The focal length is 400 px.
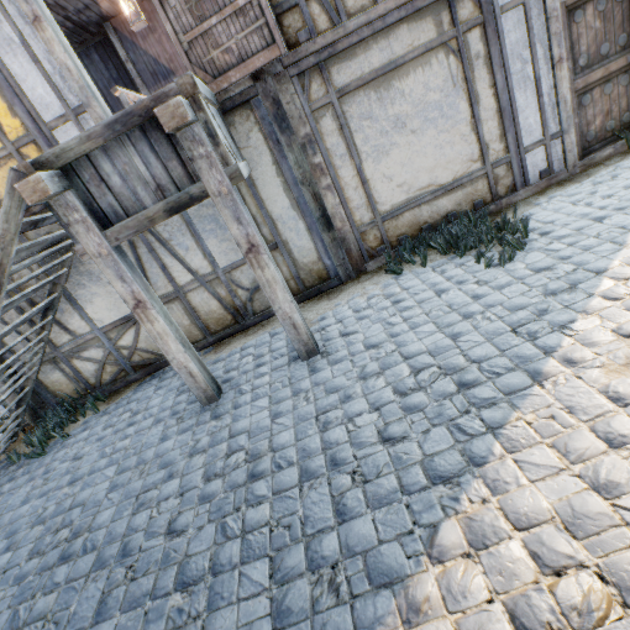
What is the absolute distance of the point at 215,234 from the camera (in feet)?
19.7

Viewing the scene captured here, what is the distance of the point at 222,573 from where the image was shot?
2671 mm

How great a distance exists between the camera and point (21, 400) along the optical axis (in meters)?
6.49

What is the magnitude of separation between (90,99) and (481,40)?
508 centimetres

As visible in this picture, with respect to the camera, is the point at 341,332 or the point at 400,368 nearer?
the point at 400,368

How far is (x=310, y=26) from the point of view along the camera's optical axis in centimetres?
519

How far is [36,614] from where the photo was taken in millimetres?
3091

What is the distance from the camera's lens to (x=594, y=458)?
7.44 ft

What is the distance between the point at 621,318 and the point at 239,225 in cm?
353

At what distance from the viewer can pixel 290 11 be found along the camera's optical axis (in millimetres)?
5150

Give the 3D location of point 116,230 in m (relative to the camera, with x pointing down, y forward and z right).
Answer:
(-0.83, 4.06, -1.98)

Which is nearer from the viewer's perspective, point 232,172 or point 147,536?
point 147,536

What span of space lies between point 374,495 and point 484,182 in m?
5.24

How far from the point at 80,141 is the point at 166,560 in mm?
3709

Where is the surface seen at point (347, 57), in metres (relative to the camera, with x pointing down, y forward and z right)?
(-3.30, 5.39, 0.43)

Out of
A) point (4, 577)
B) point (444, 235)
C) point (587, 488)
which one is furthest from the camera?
point (444, 235)

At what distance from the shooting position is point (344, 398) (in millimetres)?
3830

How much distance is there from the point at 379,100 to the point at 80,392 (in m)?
6.57

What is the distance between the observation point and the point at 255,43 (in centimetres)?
493

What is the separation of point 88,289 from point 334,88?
15.0 feet

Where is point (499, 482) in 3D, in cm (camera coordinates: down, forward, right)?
(106, 239, 116)

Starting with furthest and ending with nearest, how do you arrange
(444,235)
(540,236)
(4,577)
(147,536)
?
1. (444,235)
2. (540,236)
3. (4,577)
4. (147,536)

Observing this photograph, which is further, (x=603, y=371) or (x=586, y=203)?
(x=586, y=203)
